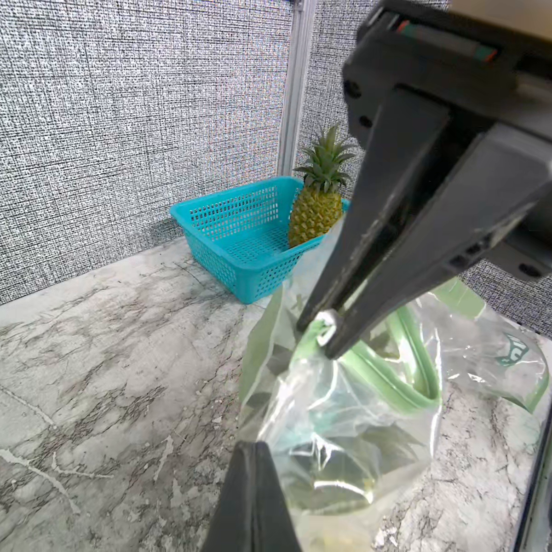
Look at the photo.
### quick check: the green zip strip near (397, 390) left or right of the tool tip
Right

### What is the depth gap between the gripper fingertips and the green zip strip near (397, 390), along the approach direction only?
Approximately 0.028 metres

